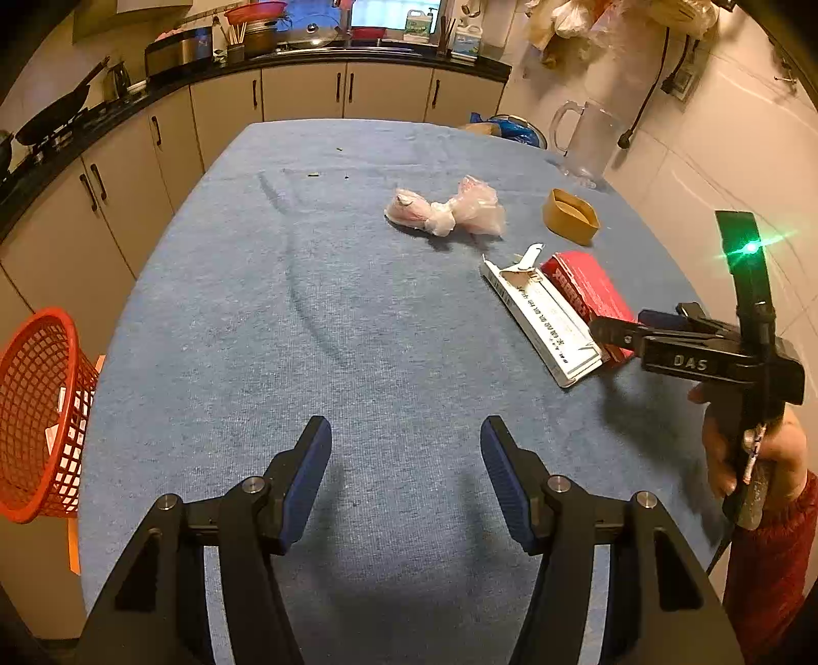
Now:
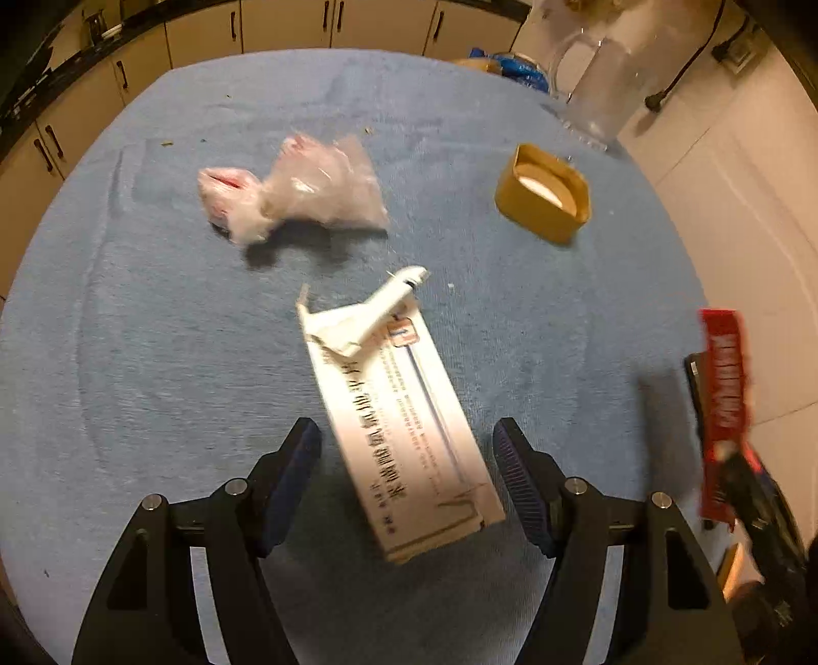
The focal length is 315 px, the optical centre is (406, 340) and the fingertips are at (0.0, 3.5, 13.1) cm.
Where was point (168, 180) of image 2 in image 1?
[328, 197]
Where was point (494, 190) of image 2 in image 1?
[542, 218]
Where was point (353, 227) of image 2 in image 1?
[487, 233]
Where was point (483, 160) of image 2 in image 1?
[531, 201]
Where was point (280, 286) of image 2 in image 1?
[459, 260]
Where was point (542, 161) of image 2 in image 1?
[563, 198]
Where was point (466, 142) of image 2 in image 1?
[517, 191]
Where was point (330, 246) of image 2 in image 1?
[476, 242]
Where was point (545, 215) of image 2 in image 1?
[578, 227]
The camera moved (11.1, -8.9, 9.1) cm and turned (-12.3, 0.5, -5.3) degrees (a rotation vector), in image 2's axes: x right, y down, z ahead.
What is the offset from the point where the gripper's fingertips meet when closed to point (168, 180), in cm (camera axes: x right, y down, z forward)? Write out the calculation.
In image 1: (328, 197)
Lens distortion: too large to triangulate
Depth ≈ 15.3 cm
Right of the camera ≈ -16.9 cm
Down from the camera ≈ -11.4 cm
From the fingertips = (right, down, depth) - fingertips = (-16.9, -11.4, 15.3) - (0.0, 3.5, 13.1) = (-16.9, -14.9, 2.2) cm
Between the fingers? no
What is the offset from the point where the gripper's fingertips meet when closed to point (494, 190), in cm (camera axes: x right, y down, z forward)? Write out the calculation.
In image 1: (542, 218)
Lens distortion: too large to triangulate
Depth ≈ 20.3 cm
Right of the camera ≈ 6.4 cm
Down from the camera ≈ -10.9 cm
From the fingertips = (right, down, depth) - fingertips = (6.4, -10.9, 20.3) - (0.0, 3.5, 13.1) = (6.4, -14.4, 7.2) cm
Between the fingers? no
